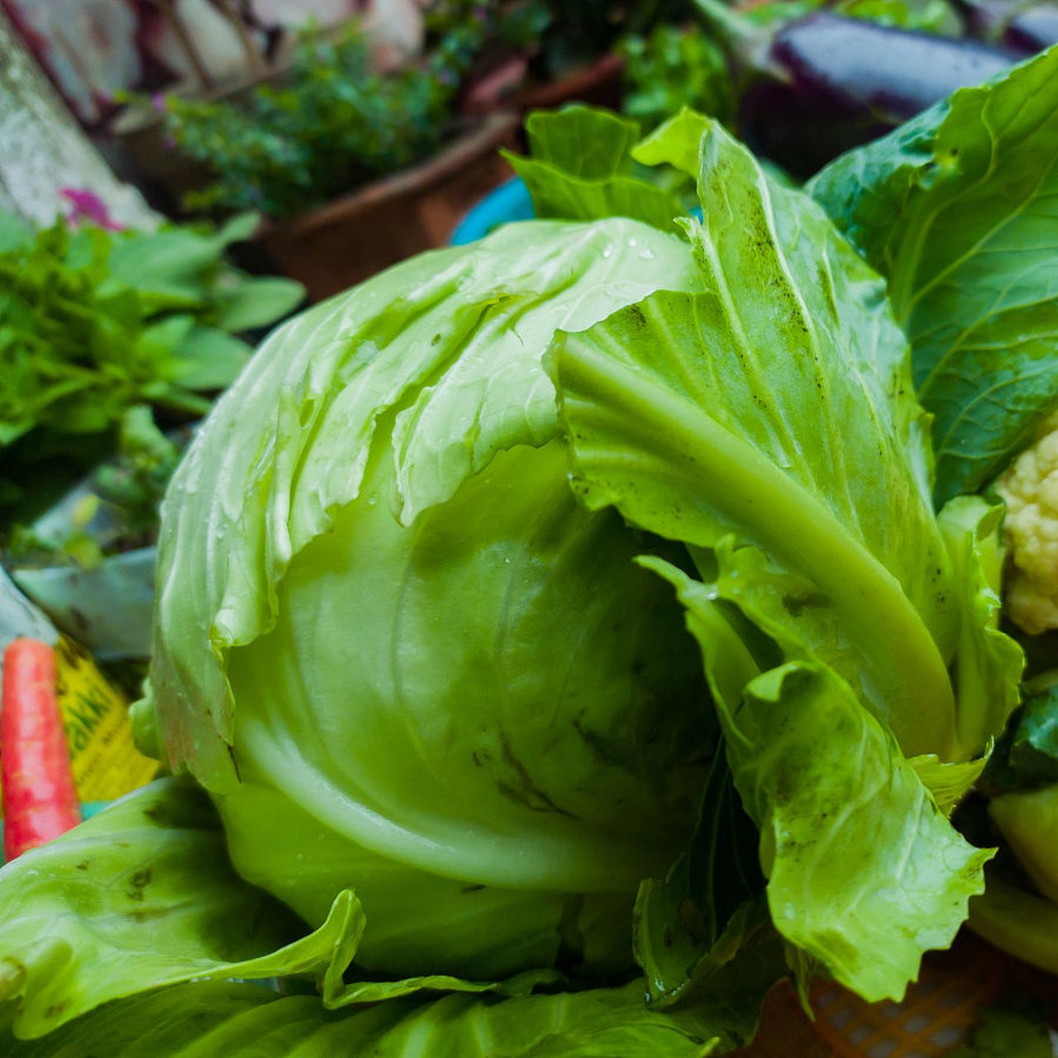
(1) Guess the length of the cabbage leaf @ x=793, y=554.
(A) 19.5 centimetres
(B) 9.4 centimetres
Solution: (A)
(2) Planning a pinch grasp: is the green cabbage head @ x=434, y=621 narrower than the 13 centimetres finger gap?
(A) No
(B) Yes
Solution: (A)
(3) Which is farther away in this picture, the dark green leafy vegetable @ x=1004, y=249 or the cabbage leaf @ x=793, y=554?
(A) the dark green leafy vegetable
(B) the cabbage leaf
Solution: (A)
